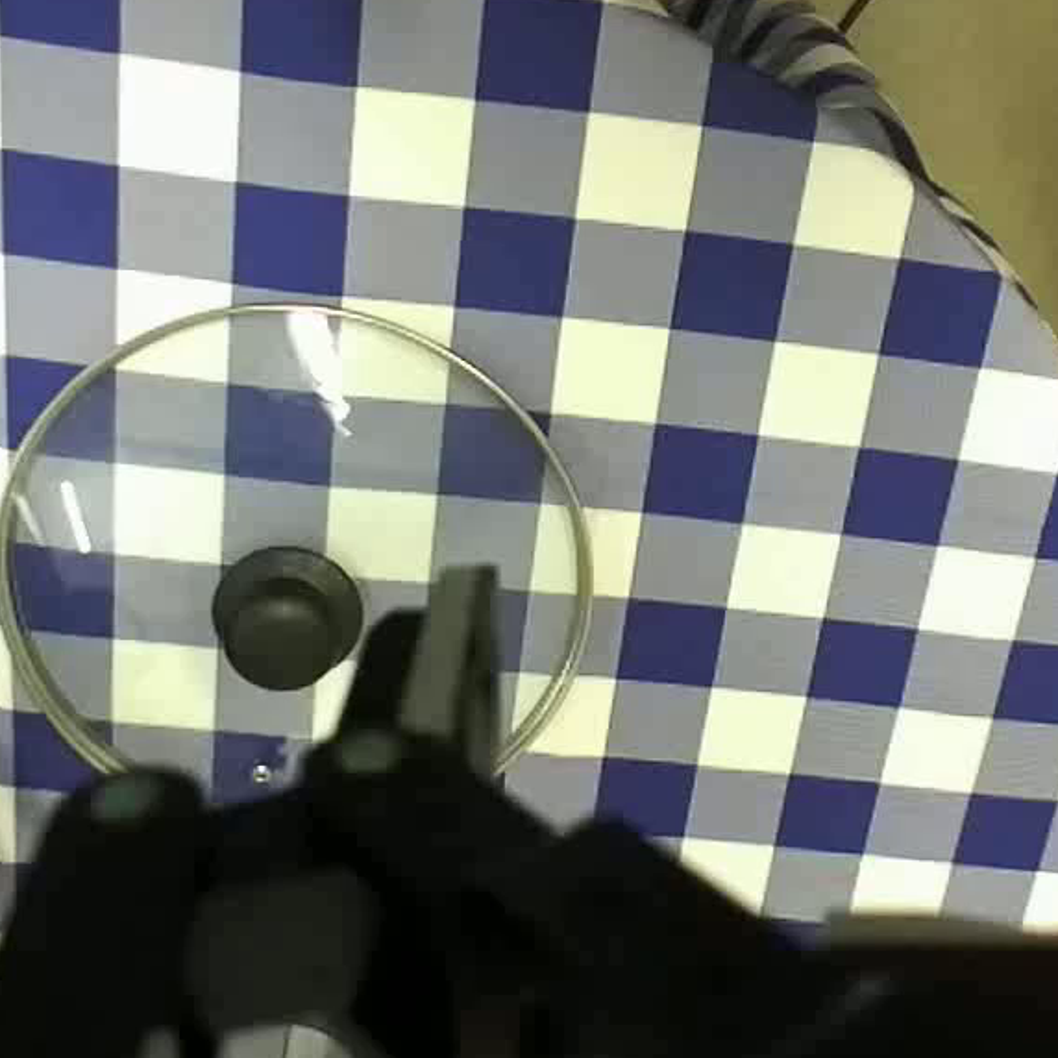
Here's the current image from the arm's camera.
* **width (the dark knob) (inches):** 2.1
